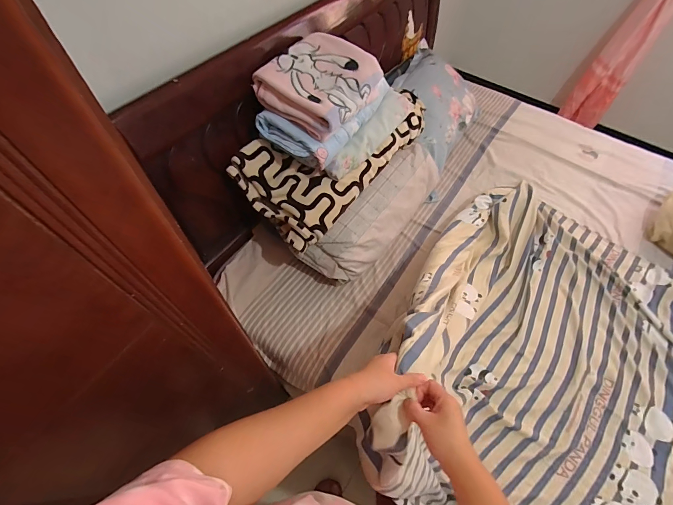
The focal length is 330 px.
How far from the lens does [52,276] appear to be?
272mm

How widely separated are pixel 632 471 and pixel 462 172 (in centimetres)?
111.7

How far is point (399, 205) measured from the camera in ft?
3.77

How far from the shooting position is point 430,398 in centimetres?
49.6

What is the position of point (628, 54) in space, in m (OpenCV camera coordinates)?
(1.510, -1.022, 1.644)

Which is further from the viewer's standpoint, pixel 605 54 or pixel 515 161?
pixel 605 54

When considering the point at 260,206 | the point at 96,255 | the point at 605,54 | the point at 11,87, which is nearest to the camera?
the point at 11,87

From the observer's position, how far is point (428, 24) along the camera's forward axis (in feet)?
5.09

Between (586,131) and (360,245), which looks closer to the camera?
(360,245)

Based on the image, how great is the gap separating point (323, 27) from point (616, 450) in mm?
1540

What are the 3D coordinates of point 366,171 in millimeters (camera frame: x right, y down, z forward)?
(99, -264, 1060)

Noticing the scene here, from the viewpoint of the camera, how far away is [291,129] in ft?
3.03

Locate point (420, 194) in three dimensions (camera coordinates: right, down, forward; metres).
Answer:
(0.316, -0.219, 1.224)

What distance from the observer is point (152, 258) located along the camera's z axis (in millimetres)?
341

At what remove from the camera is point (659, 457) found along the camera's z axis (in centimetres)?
85.5

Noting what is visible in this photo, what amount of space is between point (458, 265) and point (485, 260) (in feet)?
0.67

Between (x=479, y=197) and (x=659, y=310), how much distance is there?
69.8 cm

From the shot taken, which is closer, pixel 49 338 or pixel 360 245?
pixel 49 338

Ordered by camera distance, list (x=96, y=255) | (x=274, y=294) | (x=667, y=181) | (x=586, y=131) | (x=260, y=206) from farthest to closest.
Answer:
(x=586, y=131) > (x=667, y=181) > (x=274, y=294) > (x=260, y=206) > (x=96, y=255)

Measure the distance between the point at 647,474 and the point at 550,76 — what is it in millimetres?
2326

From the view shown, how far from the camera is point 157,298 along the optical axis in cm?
37.8

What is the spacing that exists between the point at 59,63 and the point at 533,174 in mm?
1628

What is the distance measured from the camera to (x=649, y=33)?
5.082 ft
